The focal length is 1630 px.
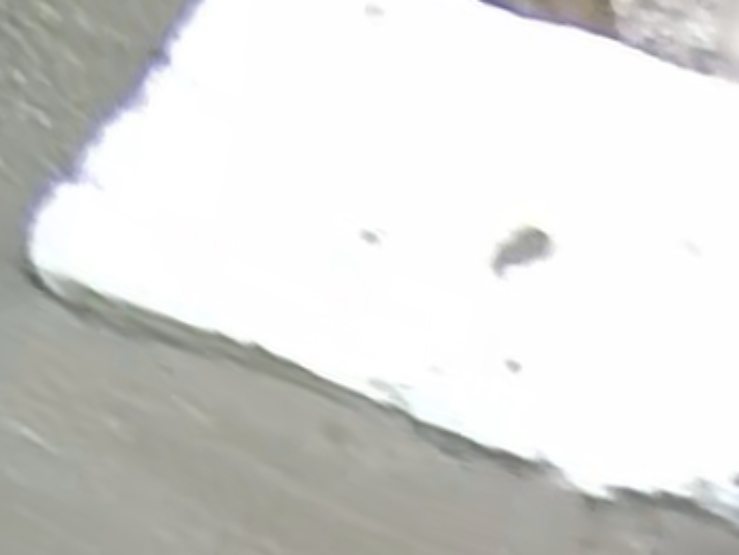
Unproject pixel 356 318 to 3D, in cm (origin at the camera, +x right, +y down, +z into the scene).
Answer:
(-0.5, 1.6, 63.7)

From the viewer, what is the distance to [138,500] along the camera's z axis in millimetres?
624

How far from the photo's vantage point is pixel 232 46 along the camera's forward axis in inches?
28.27

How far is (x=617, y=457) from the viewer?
603 millimetres

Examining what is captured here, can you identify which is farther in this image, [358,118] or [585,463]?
[358,118]

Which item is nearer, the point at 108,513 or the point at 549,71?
the point at 108,513

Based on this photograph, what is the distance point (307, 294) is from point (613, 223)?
12.4 centimetres

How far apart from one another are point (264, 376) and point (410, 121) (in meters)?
0.125

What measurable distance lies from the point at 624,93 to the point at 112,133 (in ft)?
0.710

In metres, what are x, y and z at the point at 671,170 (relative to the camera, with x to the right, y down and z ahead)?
(0.122, -0.043, 0.653)

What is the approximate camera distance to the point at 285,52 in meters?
0.716

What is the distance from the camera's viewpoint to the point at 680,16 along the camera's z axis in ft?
2.392

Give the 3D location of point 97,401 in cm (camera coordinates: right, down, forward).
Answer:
(-10.6, 4.9, 65.5)

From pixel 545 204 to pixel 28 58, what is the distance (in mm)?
279

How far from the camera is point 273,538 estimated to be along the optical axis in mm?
601

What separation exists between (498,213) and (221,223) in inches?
4.43

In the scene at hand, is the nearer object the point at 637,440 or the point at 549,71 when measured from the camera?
the point at 637,440

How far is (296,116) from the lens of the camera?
0.696 m

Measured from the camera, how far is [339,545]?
1.962ft

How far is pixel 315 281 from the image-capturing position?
2.133 feet

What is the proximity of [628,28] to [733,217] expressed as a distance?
0.457ft
